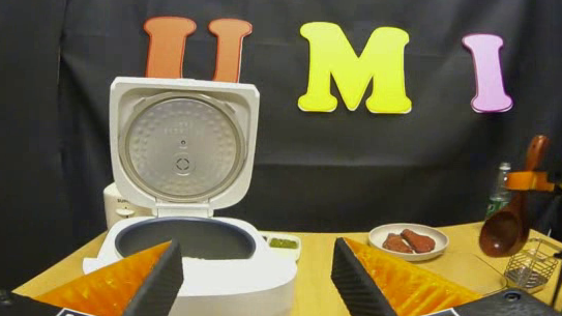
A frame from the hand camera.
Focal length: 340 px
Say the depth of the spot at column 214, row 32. Approx. 34.2 inches
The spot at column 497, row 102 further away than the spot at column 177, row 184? Yes
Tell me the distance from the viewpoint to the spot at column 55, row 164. Approx. 31.6 inches
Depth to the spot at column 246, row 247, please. Approx. 18.1 inches
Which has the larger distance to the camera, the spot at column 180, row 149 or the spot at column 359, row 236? The spot at column 359, row 236
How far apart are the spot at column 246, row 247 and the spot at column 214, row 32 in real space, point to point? Approx. 27.6 inches
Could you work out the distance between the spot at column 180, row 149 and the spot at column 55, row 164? Approx. 22.8 inches
